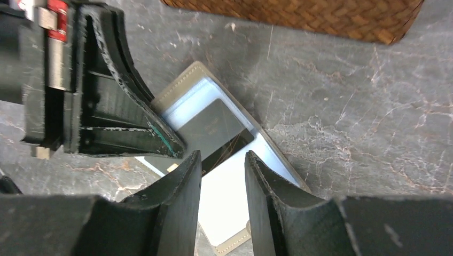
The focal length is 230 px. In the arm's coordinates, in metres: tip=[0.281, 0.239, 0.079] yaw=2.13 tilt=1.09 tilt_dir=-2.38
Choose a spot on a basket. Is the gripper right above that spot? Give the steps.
Basket: at (370, 21)
Going straight down, the gripper lands at: (251, 158)
Error right in the picture ≈ 0.100 m
Error up in the picture ≈ 0.097 m
Picture right, in the arm's axes = (cos(yaw), sin(yaw)) = (cos(2.13), sin(2.13)) = (-0.531, 0.848)
Picture up, in the arm's axes = (-sin(yaw), cos(yaw)) = (-0.848, -0.531)
Move = error right × picture right + error up × picture up = 0.100 × (-0.531, 0.848) + 0.097 × (-0.848, -0.531) = (-0.135, 0.033) m
Goal = tip + move = (0.281, 0.239) + (-0.135, 0.033) = (0.146, 0.272) m
Length of the move = √((-0.135)² + 0.033²) = 0.139 m
Lined up (within 0.02 m)? 0.139 ≥ 0.02, so no
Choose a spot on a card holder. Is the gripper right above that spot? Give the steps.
Card holder: at (217, 129)
Going straight down, the gripper lands at: (251, 158)
Error right in the picture ≈ -0.020 m
Error up in the picture ≈ 0.023 m
Picture right, in the arm's axes = (cos(yaw), sin(yaw)) = (cos(2.13), sin(2.13)) = (-0.531, 0.848)
Picture up, in the arm's axes = (-sin(yaw), cos(yaw)) = (-0.848, -0.531)
Move = error right × picture right + error up × picture up = -0.020 × (-0.531, 0.848) + 0.023 × (-0.848, -0.531) = (-0.009, -0.029) m
Goal = tip + move = (0.281, 0.239) + (-0.009, -0.029) = (0.272, 0.210) m
Length of the move = √((-0.009)² + (-0.029)²) = 0.030 m
Lined up (within 0.02 m)? 0.030 ≥ 0.02, so no
